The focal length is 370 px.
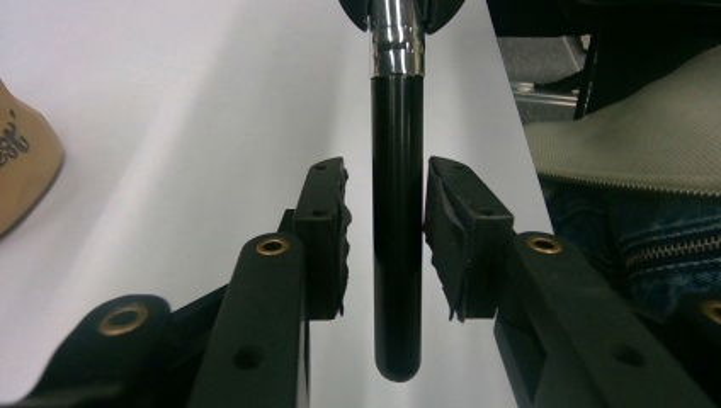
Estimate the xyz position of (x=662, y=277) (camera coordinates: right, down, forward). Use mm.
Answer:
(138, 34, 168)

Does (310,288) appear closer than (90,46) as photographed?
Yes

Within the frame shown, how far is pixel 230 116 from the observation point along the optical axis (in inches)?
9.10

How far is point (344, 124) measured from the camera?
9.03 inches

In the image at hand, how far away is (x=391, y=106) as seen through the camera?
0.270 ft

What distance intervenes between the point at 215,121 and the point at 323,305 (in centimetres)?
18.3

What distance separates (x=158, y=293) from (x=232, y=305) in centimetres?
12.6

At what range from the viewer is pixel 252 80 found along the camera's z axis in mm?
252

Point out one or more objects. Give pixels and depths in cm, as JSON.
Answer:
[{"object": "black handle", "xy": [397, 211], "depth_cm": 8.7}]

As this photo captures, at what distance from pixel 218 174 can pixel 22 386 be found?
11.8 cm

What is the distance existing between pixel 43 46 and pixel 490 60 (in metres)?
0.330

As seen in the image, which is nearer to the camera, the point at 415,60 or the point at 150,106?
the point at 415,60

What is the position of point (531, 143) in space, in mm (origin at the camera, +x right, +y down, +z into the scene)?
(132, -47, 285)

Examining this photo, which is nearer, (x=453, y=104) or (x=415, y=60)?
(x=415, y=60)

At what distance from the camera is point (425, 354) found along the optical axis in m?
0.150

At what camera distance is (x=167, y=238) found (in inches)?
7.03

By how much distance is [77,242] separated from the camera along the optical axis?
0.577 ft

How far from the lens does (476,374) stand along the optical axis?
0.478ft
